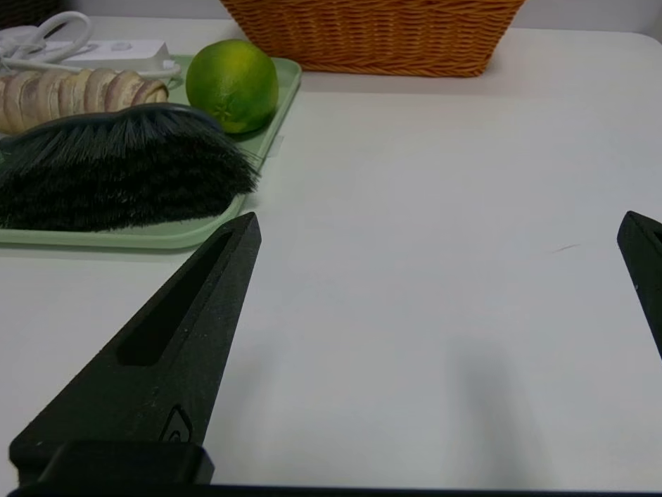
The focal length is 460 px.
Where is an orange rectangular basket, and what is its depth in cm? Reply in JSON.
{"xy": [424, 33], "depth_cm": 40.8}
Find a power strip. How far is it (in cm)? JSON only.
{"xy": [133, 54], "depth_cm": 38.3}
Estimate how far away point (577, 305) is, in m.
0.230
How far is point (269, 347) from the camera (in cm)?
21.0
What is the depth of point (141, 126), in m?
0.268
